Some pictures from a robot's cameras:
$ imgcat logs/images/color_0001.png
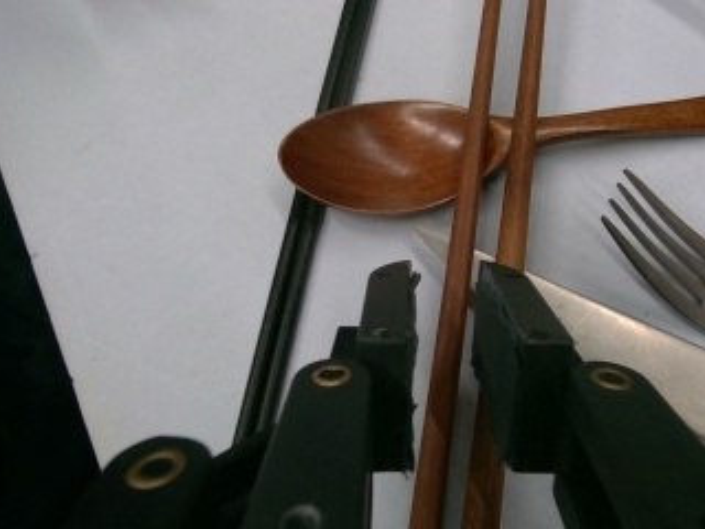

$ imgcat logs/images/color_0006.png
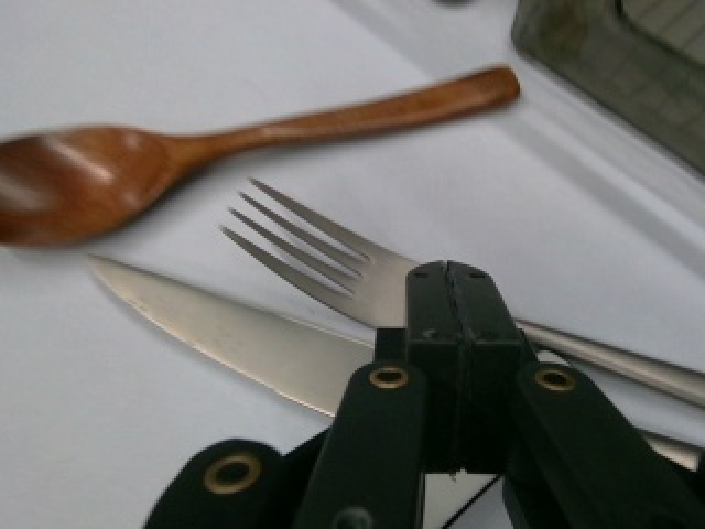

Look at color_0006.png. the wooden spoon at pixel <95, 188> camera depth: 0.149 m
